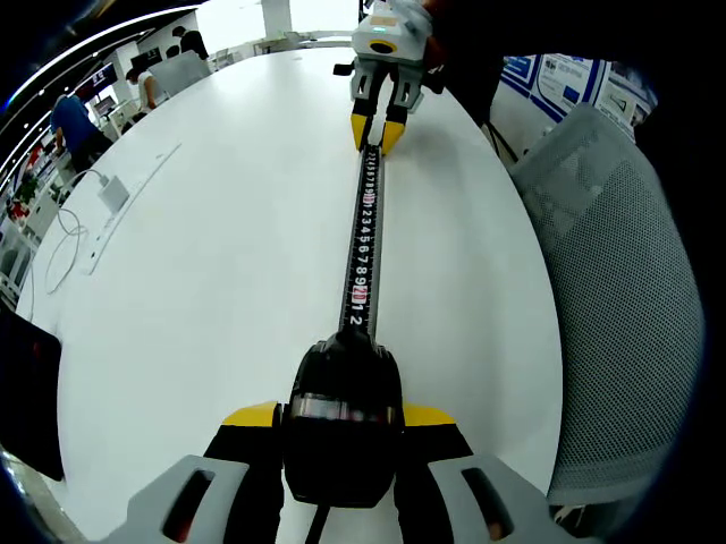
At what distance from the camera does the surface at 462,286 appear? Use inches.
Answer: 7.5
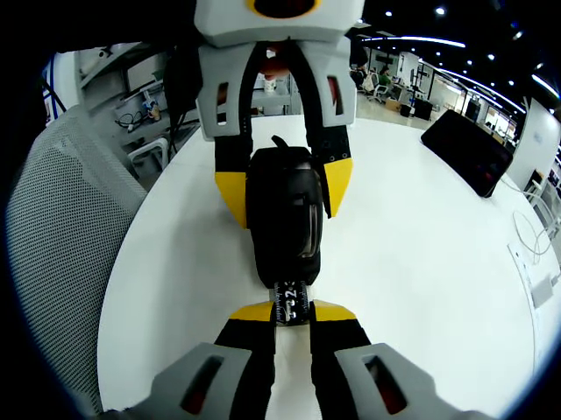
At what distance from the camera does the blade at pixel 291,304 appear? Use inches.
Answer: 4.6
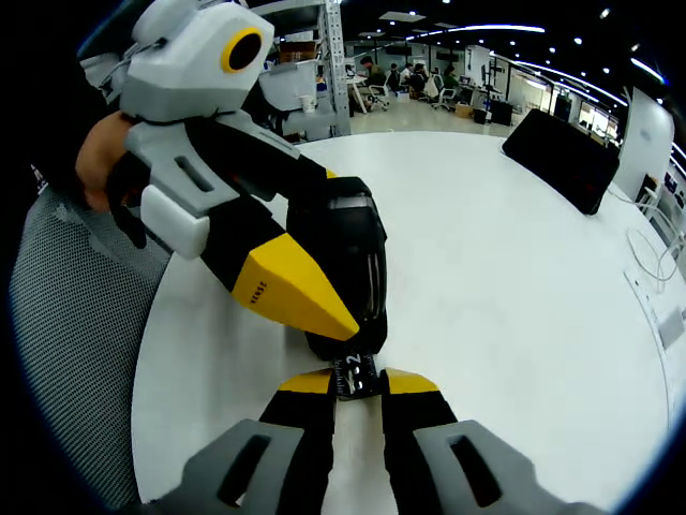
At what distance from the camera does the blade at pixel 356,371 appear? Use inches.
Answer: 4.3
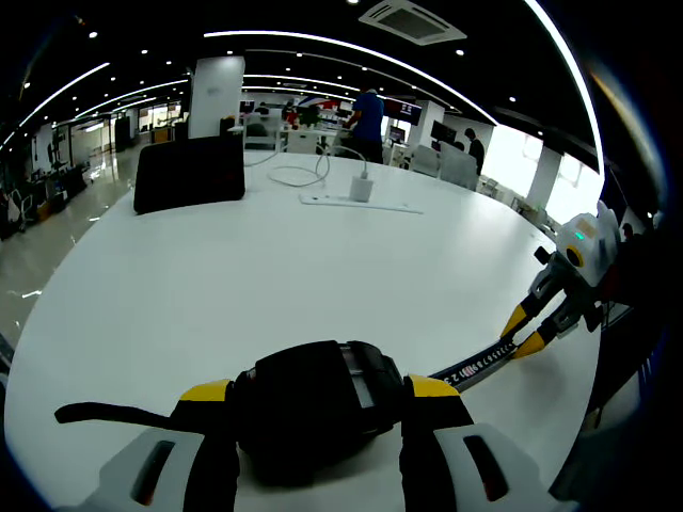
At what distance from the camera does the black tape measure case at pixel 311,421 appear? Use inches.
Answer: 2.4
